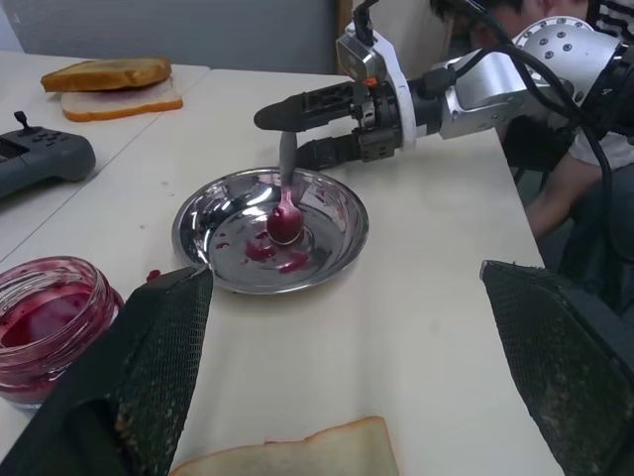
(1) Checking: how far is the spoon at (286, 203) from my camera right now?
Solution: 30.0 cm.
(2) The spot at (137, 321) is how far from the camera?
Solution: 6.6 cm.
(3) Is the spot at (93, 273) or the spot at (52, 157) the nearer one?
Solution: The spot at (93, 273).
